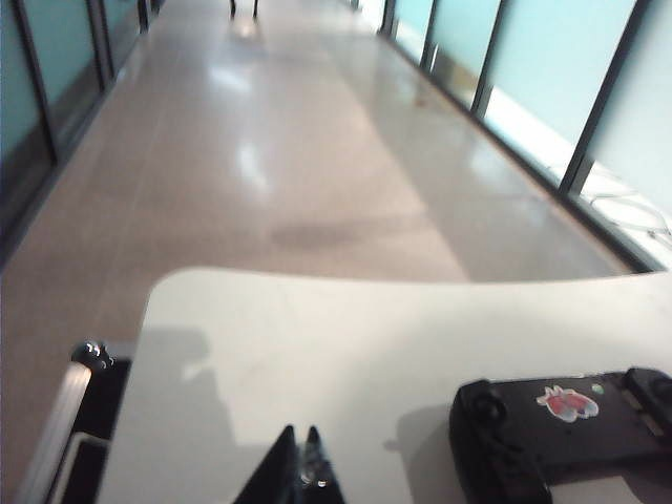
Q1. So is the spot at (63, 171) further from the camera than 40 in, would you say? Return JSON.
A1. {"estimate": true}

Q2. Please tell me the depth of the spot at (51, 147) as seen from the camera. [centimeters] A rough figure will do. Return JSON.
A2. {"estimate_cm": 189}

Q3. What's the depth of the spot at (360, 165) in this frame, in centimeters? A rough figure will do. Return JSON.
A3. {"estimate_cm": 237}

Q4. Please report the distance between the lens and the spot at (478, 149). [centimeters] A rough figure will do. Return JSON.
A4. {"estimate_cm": 272}

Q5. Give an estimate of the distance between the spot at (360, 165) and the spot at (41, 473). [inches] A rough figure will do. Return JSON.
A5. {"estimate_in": 80}

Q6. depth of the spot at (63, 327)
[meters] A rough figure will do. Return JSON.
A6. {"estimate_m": 1.32}

